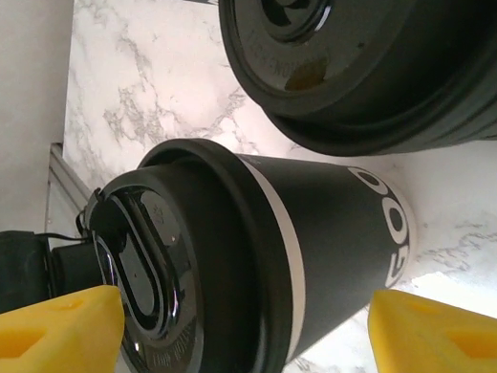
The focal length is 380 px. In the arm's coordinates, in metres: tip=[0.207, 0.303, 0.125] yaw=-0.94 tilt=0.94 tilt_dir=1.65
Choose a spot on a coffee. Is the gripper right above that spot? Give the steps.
Coffee: pixel (320, 244)
Where the gripper would land: (246, 305)
Offset right in the image ~ 0.000 m
Offset up in the image ~ 0.011 m
Image right, in the arm's axes = (cos(yaw), sin(yaw)) = (cos(-0.94), sin(-0.94)) = (0.590, -0.808)
Image up, in the arm's axes = (-sin(yaw), cos(yaw)) = (0.808, 0.590)
Move = offset right * image right + offset up * image up = 0.000 * (0.590, -0.808) + 0.011 * (0.808, 0.590) = (0.009, 0.006) m
Target = tip + move = (0.207, 0.303) + (0.009, 0.006) = (0.216, 0.309) m
Length of the move = sqrt(0.009**2 + 0.006**2) = 0.011 m
Lined up (within 0.02 m)? 0.011 < 0.02, so yes
